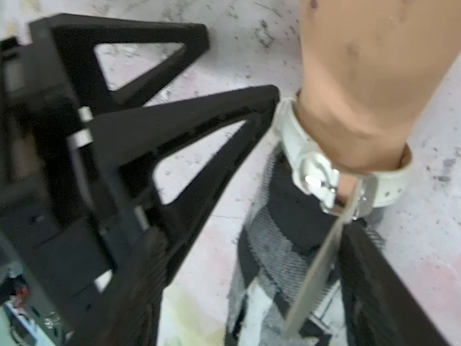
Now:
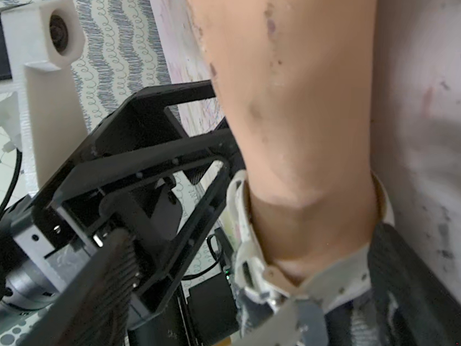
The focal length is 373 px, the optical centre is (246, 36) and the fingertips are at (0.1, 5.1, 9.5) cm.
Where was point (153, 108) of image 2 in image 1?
[83, 43]
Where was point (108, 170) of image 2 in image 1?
[159, 126]
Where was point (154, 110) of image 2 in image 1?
[84, 47]
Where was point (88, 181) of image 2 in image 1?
[141, 140]
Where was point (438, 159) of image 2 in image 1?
out of view
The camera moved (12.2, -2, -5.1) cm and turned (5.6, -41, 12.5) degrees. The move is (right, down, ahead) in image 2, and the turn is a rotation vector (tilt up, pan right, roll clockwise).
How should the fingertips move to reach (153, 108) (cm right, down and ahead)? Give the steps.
In image 1: (83, 43)
Lens distortion: small
With the camera's turn undone = (83, 43) rotated by (-5.6, 41, -12.5) degrees = (370, 85)
Parallax in x = 370 - 153 = 217 px
Pixels from centre = 370 - 246 = 124 px
Depth = (focal length * move right - pixels from centre * move ahead) / parallax = (373 * 12.2 - 124 * (-5.1)) / 217 = (4550.6 - (-632.4)) / 217 = 5183 / 217 = 23.9 cm
Right of the camera ≈ -6.0 cm
Down from the camera ≈ 4.3 cm
Offset = (right, down, depth) - fingertips = (-6.0, 4.3, 23.9) - (0.1, 5.1, 9.5) = (-6.1, -0.8, 14.4) cm
Between the fingers? no
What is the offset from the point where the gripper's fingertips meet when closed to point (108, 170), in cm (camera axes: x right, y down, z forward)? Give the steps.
In image 1: (159, 126)
Lens distortion: small
With the camera's turn undone = (159, 126) rotated by (-5.6, 41, -12.5) degrees = (475, 167)
Parallax in x = 475 - 108 = 367 px
Pixels from centre = 475 - 246 = 229 px
Depth = (focal length * move right - pixels from centre * move ahead) / parallax = (373 * 12.2 - 229 * (-5.1)) / 367 = (4550.6 - (-1167.9)) / 367 = 5718.5 / 367 = 15.6 cm
Right of the camera ≈ -5.8 cm
Down from the camera ≈ 5.3 cm
Offset = (right, down, depth) - fingertips = (-5.8, 5.3, 15.6) - (0.1, 5.1, 9.5) = (-5.9, 0.2, 6.1) cm
Between the fingers? no
